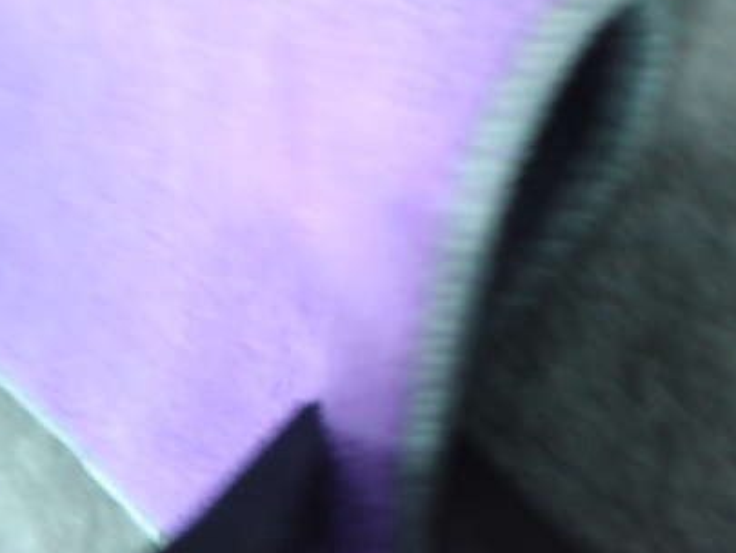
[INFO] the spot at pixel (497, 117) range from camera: 8.5 cm
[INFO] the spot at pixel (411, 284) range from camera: 9.5 cm
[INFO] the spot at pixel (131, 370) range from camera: 16.7 cm
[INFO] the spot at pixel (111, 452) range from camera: 17.2 cm
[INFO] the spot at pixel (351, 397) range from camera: 10.5 cm
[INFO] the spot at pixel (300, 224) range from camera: 12.2 cm
